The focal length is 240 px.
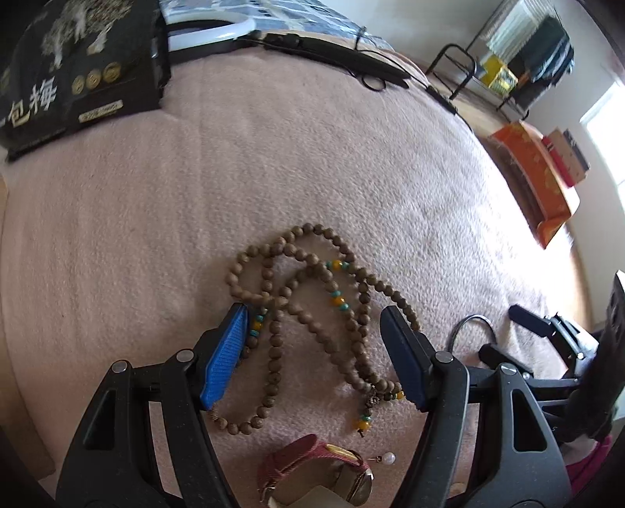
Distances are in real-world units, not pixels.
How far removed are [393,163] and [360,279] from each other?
12.0cm

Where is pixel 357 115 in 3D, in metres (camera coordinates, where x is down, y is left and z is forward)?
(-0.132, -0.045, 0.216)

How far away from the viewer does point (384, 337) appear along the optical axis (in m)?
0.109

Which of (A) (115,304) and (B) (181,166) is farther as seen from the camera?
(B) (181,166)

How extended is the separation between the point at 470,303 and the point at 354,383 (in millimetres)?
124

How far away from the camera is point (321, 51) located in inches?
9.41

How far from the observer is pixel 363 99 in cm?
23.6

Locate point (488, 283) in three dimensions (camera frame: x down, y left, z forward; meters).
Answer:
(0.035, -0.165, 0.182)

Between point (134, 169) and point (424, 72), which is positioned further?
point (424, 72)

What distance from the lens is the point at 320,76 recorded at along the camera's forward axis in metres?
0.234

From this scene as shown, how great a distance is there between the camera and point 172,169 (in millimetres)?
137

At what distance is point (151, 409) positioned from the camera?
82 mm

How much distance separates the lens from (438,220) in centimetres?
18.8

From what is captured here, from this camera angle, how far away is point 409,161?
0.209 m

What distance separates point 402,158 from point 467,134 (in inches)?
8.43

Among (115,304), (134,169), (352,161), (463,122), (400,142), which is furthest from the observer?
(463,122)

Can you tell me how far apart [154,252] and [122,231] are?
0.029 meters
